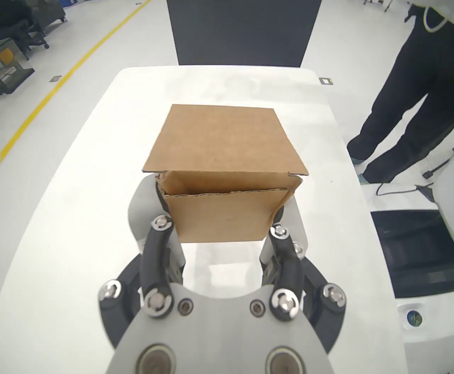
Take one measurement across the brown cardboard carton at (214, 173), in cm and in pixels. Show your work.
Actual span ≈ 8.1 cm
Edge pixels: (158, 172), (299, 177)
Apparent span = √((299 - 158)² + (177 - 172)²) = 141 px
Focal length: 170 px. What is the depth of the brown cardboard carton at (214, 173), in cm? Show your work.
Depth = focal length · actual span / apparent span = 170 · 8.1 / 141 = 9.8 cm
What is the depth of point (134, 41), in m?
2.12
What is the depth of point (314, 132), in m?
0.36
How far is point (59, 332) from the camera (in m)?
0.21
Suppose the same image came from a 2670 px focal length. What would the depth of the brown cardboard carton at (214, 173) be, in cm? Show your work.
Depth = focal length · actual span / apparent span = 2670 · 8.1 / 141 = 153.4 cm
